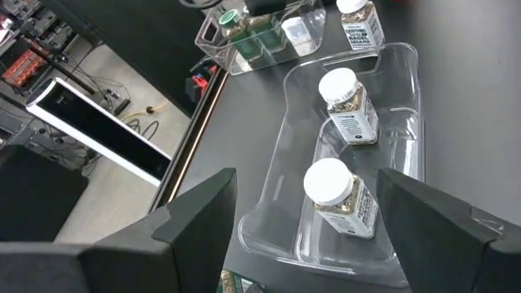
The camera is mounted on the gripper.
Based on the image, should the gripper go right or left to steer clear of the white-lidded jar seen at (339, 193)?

left

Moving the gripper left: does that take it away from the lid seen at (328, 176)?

yes

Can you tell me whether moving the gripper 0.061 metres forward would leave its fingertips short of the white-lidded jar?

yes

